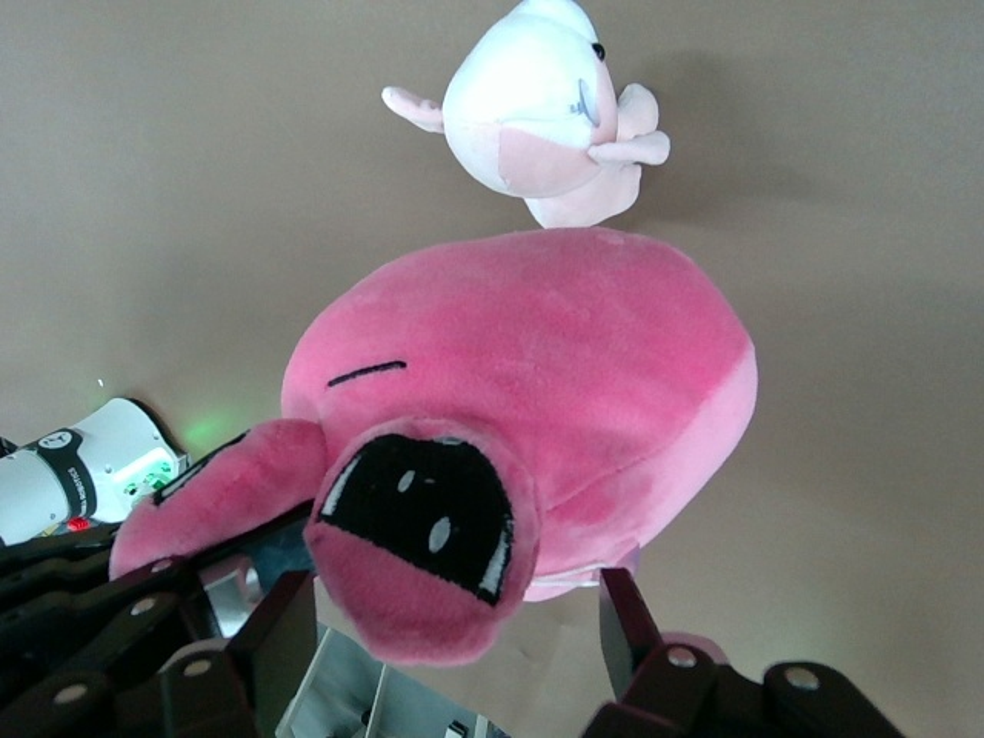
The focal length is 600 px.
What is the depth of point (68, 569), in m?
0.139
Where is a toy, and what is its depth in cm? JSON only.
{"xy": [531, 119], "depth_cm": 32.2}
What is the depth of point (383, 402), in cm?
16.9
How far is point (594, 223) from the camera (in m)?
0.464
